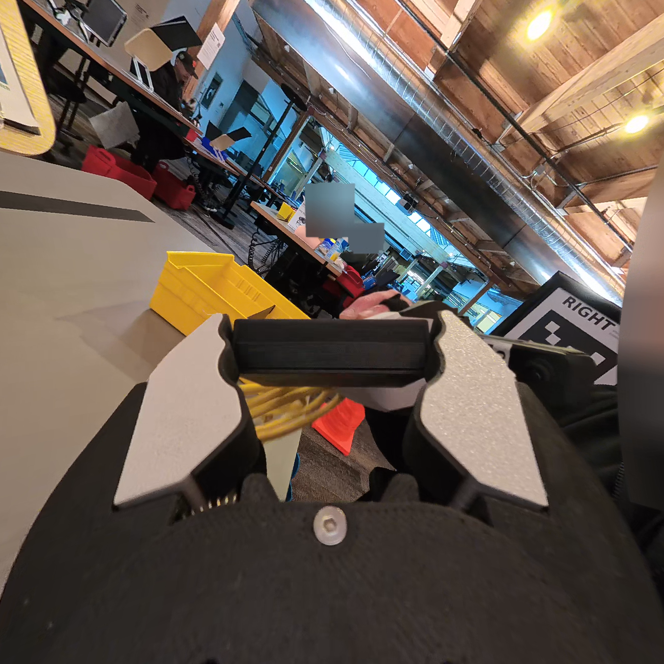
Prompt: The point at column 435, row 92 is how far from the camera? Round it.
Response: 3.3 m

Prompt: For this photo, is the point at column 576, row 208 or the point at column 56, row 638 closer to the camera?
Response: the point at column 56, row 638

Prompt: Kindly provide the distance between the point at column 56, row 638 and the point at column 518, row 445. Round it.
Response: 0.1 m

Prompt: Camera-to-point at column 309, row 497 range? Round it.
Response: 1.3 m

